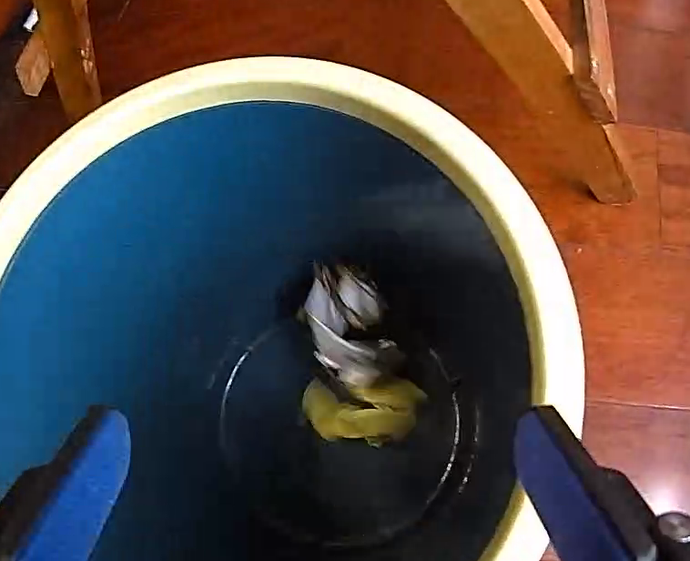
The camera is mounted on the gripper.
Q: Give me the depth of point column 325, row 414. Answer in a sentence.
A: It's about 0.379 meters away.
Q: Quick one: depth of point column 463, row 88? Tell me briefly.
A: Estimated at 0.456 meters.
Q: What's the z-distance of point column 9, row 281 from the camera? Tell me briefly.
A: 0.205 meters from the camera.
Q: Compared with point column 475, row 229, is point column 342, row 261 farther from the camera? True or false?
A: true
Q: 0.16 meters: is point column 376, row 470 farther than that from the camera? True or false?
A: true
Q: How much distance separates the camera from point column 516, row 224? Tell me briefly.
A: Close to 0.171 meters.
